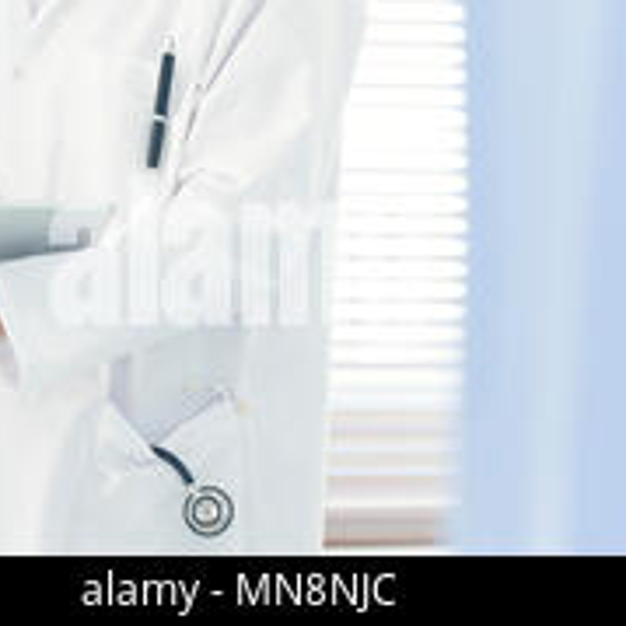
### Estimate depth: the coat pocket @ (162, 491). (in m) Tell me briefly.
Maybe 1.83 meters.

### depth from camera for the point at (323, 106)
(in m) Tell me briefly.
About 1.84 meters from the camera.

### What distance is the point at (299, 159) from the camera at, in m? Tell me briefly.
Close to 1.82 meters.

